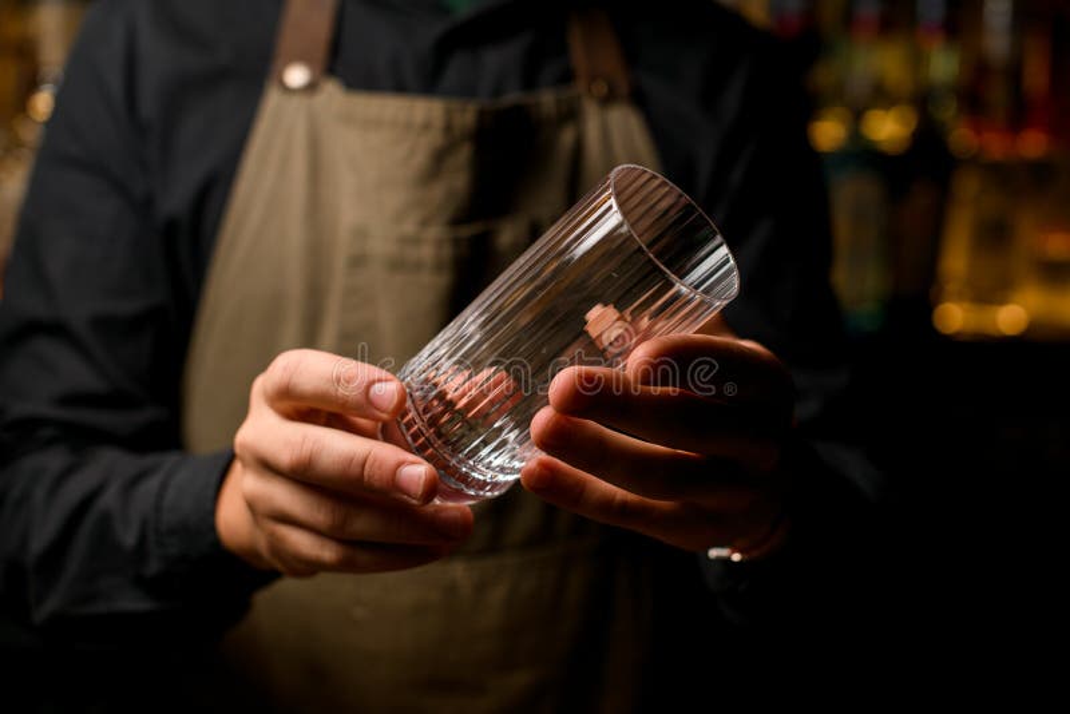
(1) Depth to the clear glass tumbler at pixel (561, 325), please. Give it in inches. Round it.
Solution: Roughly 22 inches.
